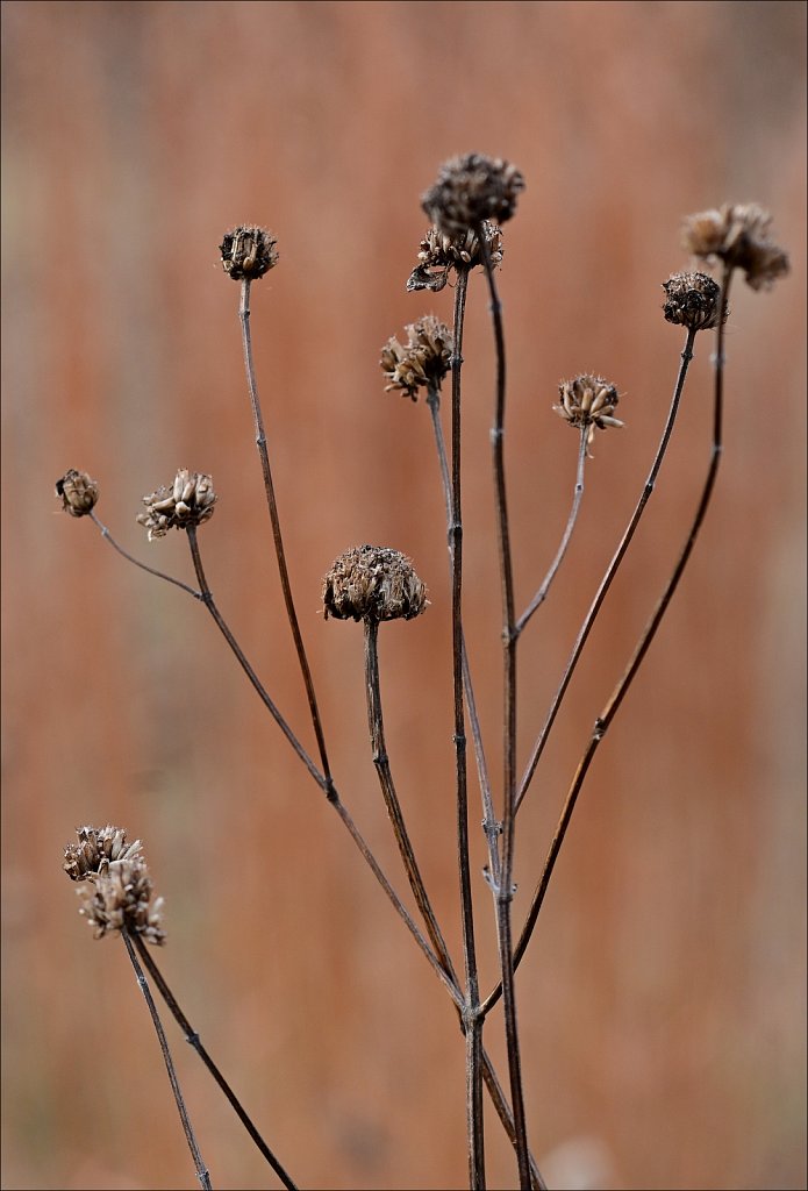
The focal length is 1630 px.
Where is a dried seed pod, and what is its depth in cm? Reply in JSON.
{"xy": [737, 242], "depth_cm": 19.2}
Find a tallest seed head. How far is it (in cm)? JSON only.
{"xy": [472, 193], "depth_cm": 20.2}
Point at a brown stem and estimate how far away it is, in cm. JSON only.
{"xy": [643, 641], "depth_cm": 21.5}
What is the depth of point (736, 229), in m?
0.19
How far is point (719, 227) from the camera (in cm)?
19.2
